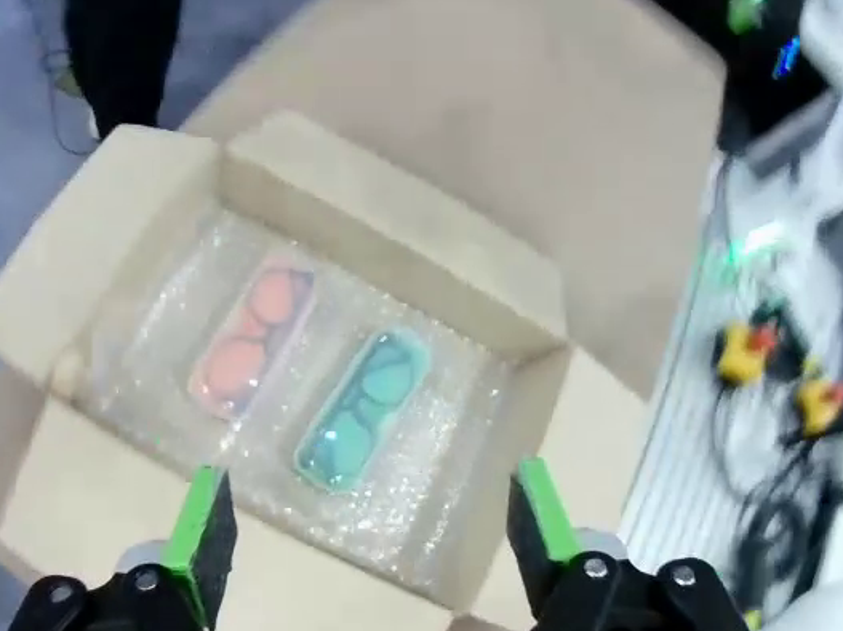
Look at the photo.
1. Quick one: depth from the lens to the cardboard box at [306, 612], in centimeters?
About 38.7 centimeters from the camera.
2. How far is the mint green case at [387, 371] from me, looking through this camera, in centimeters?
51.4 centimeters or so.
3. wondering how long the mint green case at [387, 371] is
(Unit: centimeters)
16.3 centimeters, roughly.
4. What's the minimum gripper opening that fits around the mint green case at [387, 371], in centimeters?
It's about 5.5 centimeters across.
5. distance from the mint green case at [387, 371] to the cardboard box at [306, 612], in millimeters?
Just about 220 millimeters.
